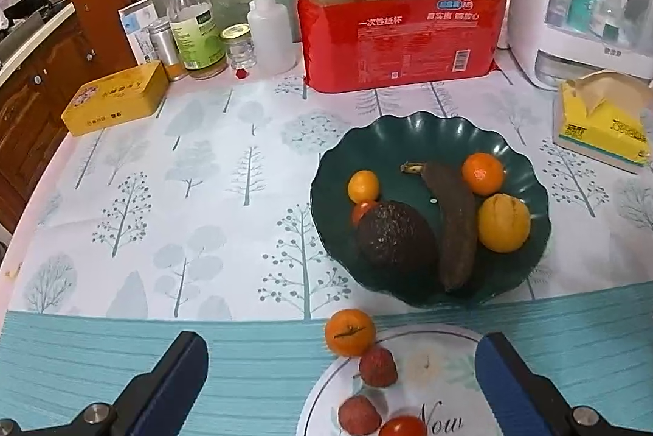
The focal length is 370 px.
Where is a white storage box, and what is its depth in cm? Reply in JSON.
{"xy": [601, 0], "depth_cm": 38.0}
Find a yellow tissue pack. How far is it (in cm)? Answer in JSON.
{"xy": [604, 116], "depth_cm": 36.3}
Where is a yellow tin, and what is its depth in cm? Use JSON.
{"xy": [115, 98], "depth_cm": 48.4}
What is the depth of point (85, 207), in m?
0.420
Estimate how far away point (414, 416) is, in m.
0.249
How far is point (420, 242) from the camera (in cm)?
30.1
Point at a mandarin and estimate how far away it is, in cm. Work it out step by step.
Location: (349, 332)
Edges: (324, 333), (376, 333)
Apparent size = 376 - 324 = 52 px
Physical size ≈ 4.0 cm
Depth = focal length * physical size / apparent size = 370 * 4.0 / 52 = 28.5 cm
